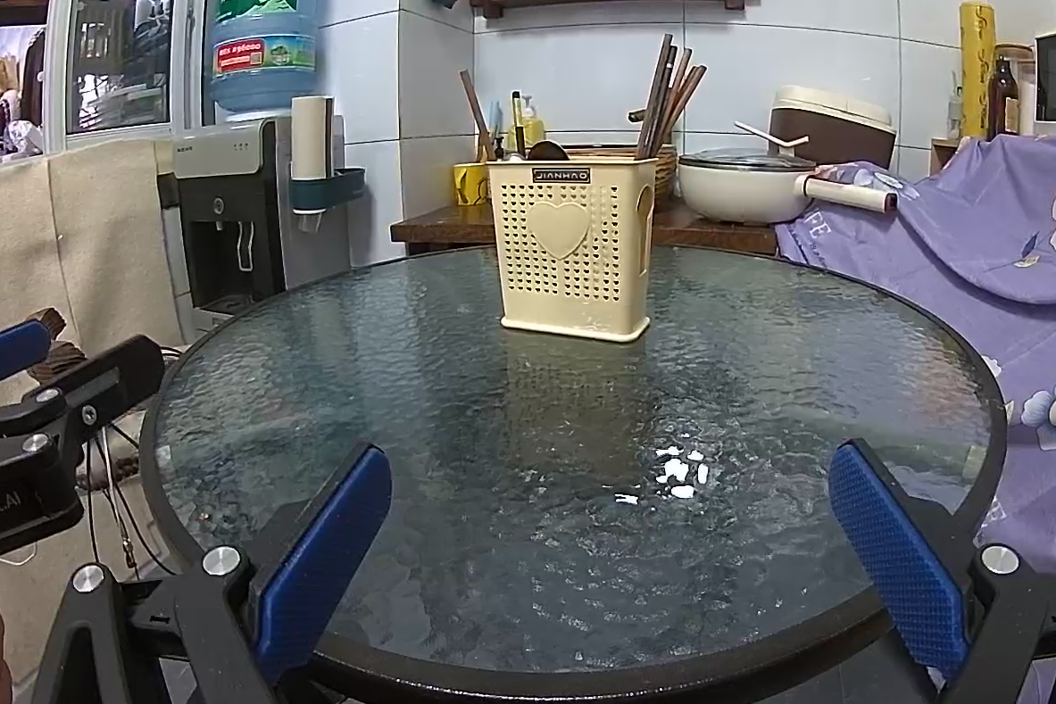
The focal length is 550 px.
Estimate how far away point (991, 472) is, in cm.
25.9
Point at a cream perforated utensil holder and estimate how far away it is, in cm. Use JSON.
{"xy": [571, 222], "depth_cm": 46.5}
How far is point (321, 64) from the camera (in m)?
1.119
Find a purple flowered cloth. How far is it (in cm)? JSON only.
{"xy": [1027, 227], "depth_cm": 74.5}
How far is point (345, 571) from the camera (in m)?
0.084
